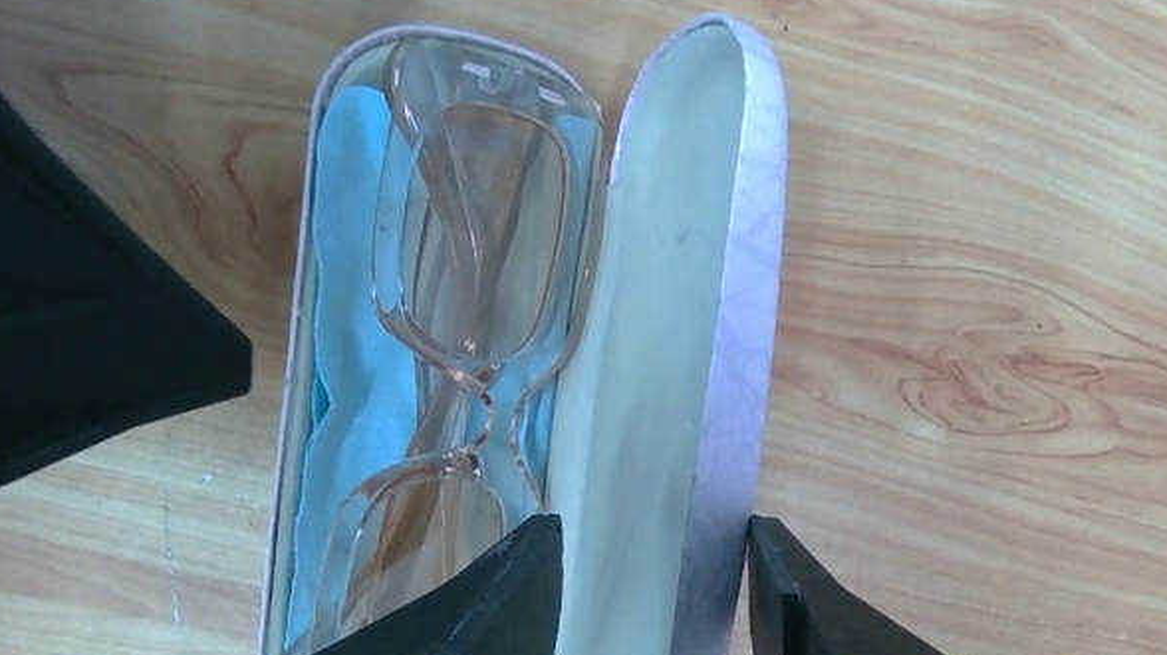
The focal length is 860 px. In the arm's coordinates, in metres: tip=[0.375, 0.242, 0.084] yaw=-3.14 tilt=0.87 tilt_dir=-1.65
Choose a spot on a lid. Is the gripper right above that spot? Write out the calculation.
Lid: at (655, 435)
Spot straight below the gripper: (652, 537)
Offset right in the image ≈ 0.001 m
Offset up in the image ≈ 0.017 m
Image right, in the arm's axes = (cos(yaw), sin(yaw)) = (cos(-3.14), sin(-3.14)) = (-1.000, -0.002)
Image up, in the arm's axes = (-sin(yaw), cos(yaw)) = (0.002, -1.000)
Move = offset right * image right + offset up * image up = 0.001 * (-1.000, -0.002) + 0.017 * (0.002, -1.000) = (-0.001, -0.017) m
Goal = tip + move = (0.375, 0.242) + (-0.001, -0.017) = (0.374, 0.225) m
Distance to move = sqrt((-0.001)^2 + (-0.017)^2) = 0.017 m
Lined up (within 0.02 m)? 0.017 < 0.02, so yes
